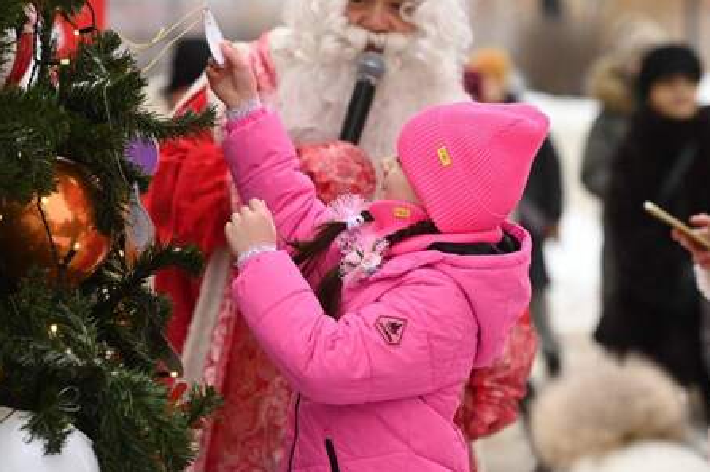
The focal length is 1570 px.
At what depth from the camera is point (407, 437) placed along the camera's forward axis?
2868 mm

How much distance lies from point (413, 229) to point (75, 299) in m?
0.65

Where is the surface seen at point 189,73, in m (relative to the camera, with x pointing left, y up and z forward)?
(0.63, 0.61, 5.92)

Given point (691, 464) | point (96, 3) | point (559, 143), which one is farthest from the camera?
point (559, 143)

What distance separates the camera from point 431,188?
2851 millimetres

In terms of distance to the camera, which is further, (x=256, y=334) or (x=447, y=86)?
(x=447, y=86)

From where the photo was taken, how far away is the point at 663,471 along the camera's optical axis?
1736 millimetres

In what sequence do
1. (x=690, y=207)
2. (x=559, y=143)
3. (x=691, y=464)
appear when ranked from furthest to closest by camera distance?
(x=559, y=143) > (x=690, y=207) > (x=691, y=464)

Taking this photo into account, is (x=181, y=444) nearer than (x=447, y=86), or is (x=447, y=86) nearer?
(x=181, y=444)

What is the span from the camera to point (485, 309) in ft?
9.30

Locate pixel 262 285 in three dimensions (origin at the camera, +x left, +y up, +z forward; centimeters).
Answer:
(16, -9, 280)

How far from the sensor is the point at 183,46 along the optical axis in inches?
233

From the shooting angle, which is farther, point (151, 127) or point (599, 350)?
point (599, 350)

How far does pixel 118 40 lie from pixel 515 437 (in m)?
5.20

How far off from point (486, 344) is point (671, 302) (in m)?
3.39

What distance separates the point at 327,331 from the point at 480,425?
91 cm

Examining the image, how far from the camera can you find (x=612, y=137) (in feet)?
24.1

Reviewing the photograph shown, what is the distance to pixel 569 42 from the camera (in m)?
16.0

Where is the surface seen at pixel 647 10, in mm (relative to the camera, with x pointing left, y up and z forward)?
(-2985, 2304, 16035)

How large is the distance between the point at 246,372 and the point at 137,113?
1.08 meters

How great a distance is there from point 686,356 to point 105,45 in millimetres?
3926

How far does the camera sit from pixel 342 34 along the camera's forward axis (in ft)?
12.3

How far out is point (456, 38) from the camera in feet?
12.8
